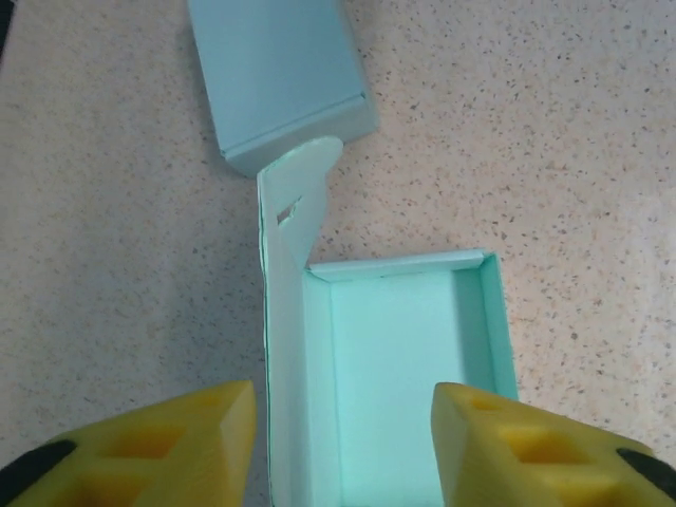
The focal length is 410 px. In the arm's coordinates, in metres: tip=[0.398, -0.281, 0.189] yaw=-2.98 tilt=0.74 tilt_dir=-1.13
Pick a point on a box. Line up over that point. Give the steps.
Box: pixel (407, 370)
Spot straight below the gripper: (413, 371)
Offset right in the picture ~ -0.004 m
Offset up in the picture ~ 0.001 m
Picture right, in the arm's axes = (cos(yaw), sin(yaw)) = (cos(-2.98), sin(-2.98)) = (-0.987, -0.161)
Picture up, in the arm's axes = (-sin(yaw), cos(yaw)) = (0.161, -0.987)
Move = offset right * picture right + offset up * picture up = -0.004 * (-0.987, -0.161) + 0.001 * (0.161, -0.987) = (0.004, 0.000) m
Target = tip + move = (0.398, -0.281) + (0.004, 0.000) = (0.402, -0.281) m
Distance to move = sqrt(0.004**2 + 0.000**2) = 0.004 m
Lined up before the move (within 0.02 m)? 0.004 < 0.02, so yes
